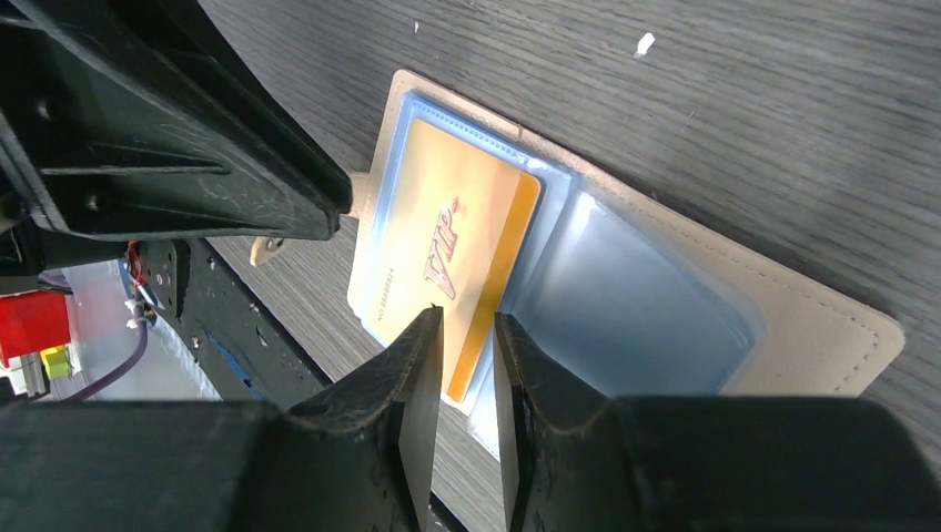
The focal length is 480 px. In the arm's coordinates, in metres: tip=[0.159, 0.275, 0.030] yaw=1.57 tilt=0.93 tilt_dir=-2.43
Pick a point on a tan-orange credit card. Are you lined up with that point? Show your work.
Tan-orange credit card: at (445, 244)
Where the gripper would land if lowered straight down: (479, 316)
Gap right in the picture ≈ -0.014 m
Gap up in the picture ≈ 0.022 m
Picture right, in the arm's axes = (cos(yaw), sin(yaw)) = (cos(1.57), sin(1.57)) = (0.001, 1.000)
Picture up, in the arm's axes = (-sin(yaw), cos(yaw)) = (-1.000, 0.001)
Move = gap right × picture right + gap up × picture up = -0.014 × (0.001, 1.000) + 0.022 × (-1.000, 0.001) = (-0.022, -0.014) m
Target = tip + move = (0.159, 0.275) + (-0.022, -0.014) = (0.137, 0.261) m
Length of the move = √((-0.022)² + (-0.014)²) = 0.026 m
Lined up (within 0.02 m)? 0.026 ≥ 0.02, so no
